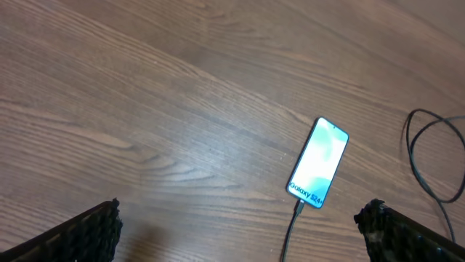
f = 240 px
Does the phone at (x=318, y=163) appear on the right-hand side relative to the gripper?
Yep
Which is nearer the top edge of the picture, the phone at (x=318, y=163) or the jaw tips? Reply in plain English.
The phone at (x=318, y=163) is nearer the top of the picture than the jaw tips.
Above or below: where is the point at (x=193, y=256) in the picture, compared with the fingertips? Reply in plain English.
The point at (x=193, y=256) appears below the fingertips in the picture.
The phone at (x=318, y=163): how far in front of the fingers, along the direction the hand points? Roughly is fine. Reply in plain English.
The along-axis distance from the fingertips to the phone at (x=318, y=163) works out to 293 millimetres.
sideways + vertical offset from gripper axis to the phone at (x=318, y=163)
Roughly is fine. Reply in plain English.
The in-plane displacement from the gripper axis to the phone at (x=318, y=163) amounts to 157 millimetres right and 171 millimetres down.
